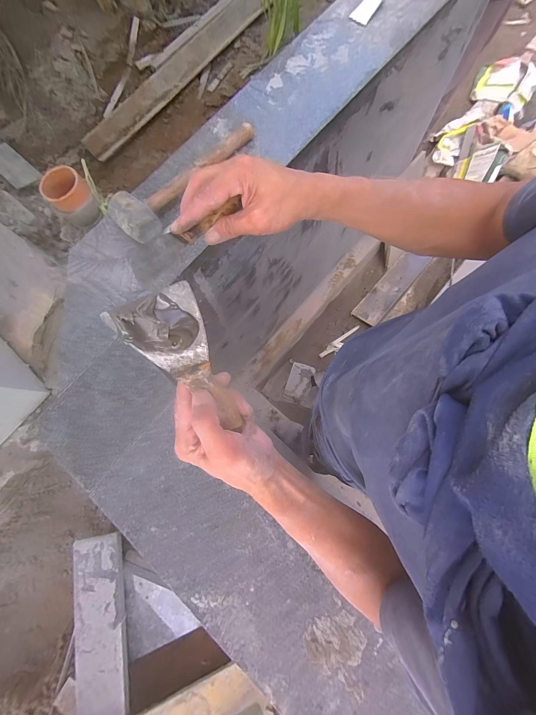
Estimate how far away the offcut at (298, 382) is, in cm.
165.9
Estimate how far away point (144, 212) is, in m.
0.530
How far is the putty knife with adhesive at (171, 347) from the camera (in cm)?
26.0
